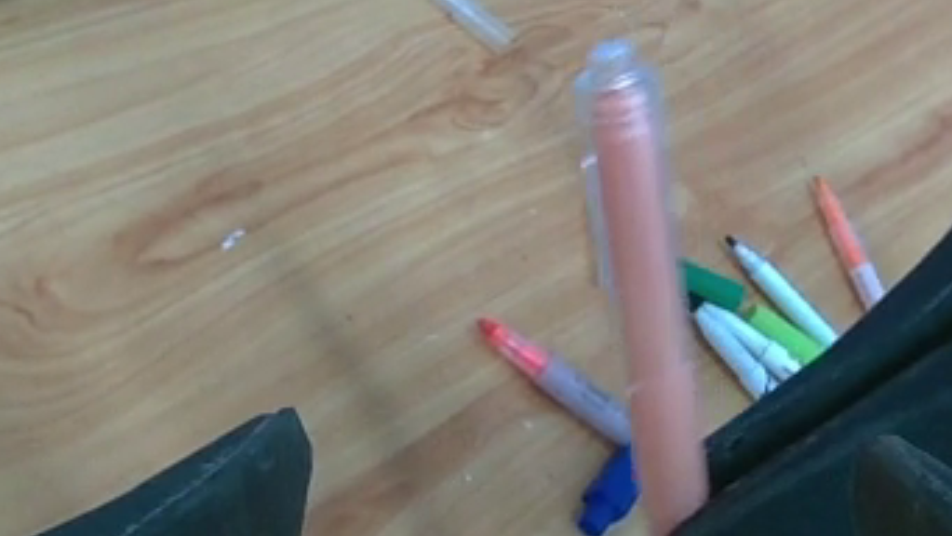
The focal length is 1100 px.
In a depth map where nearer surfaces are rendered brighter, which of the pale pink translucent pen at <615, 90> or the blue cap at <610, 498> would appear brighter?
the pale pink translucent pen
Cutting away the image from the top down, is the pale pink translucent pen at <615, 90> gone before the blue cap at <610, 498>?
yes
